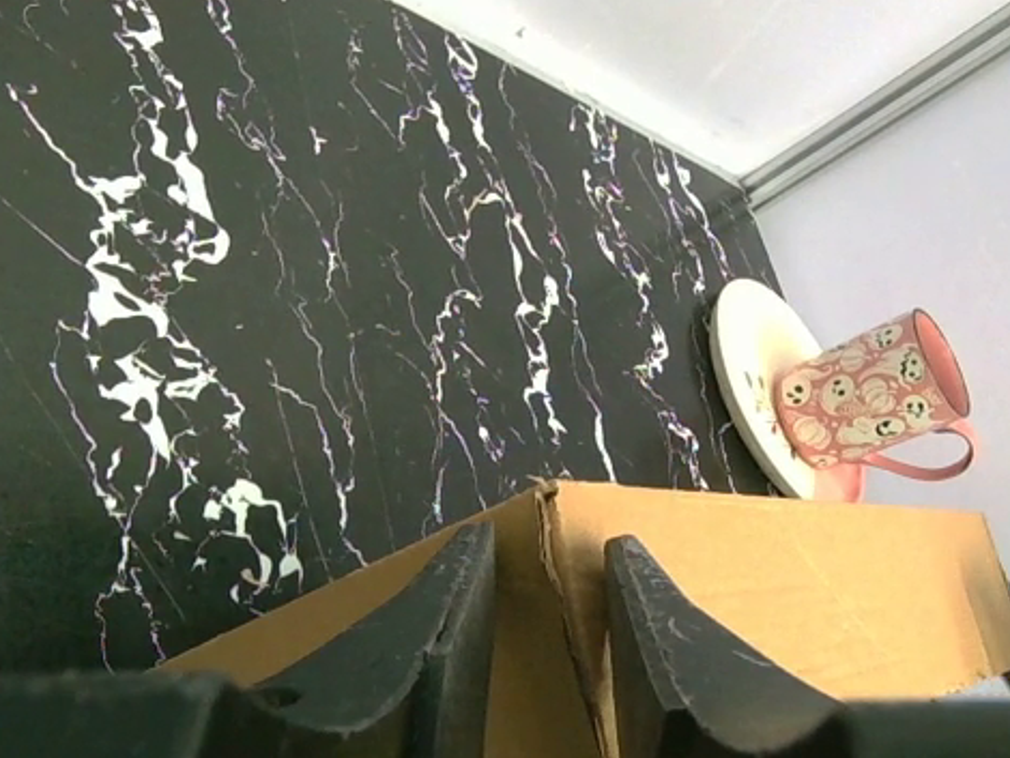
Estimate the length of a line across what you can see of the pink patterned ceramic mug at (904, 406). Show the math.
Actual span ≈ 12.8 cm
Edges: (801, 455), (964, 378)
Span in pixels = √((964 − 801)² + (455 − 378)²) = 180 px
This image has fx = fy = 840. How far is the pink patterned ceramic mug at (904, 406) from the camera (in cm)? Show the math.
Distance from the camera = focal length × actual span ÷ span in pixels = 840 × 12.8 ÷ 180 = 59.7 cm
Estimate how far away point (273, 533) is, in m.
0.307
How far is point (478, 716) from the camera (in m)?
0.123
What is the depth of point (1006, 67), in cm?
73.2
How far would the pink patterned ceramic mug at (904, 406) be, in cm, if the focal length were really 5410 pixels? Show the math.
Distance from the camera = focal length × actual span ÷ span in pixels = 5410 × 12.8 ÷ 180 = 384.7 cm
